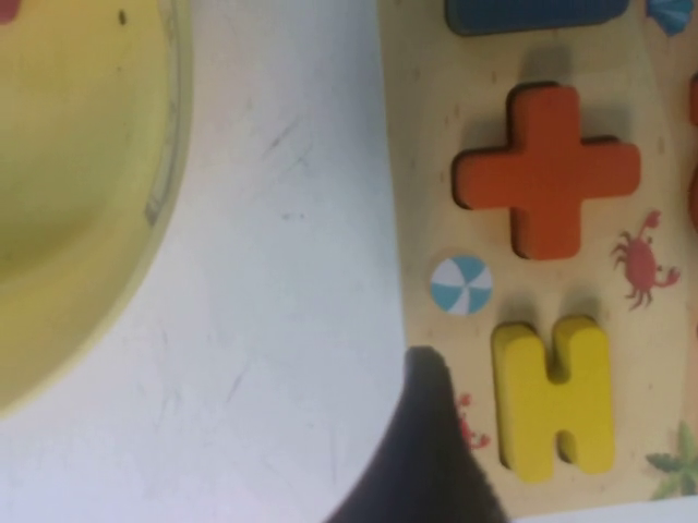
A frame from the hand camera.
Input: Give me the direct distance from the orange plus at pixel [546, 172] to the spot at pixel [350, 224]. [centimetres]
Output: 4.1 centimetres.
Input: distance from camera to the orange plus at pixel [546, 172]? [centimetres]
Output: 13.0 centimetres.
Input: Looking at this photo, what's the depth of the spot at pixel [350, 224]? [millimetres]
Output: 143 millimetres.
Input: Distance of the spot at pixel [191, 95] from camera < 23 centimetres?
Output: Yes.
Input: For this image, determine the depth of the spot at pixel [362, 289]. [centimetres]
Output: 14.6 centimetres.
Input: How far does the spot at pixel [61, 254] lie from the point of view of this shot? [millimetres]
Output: 133 millimetres.
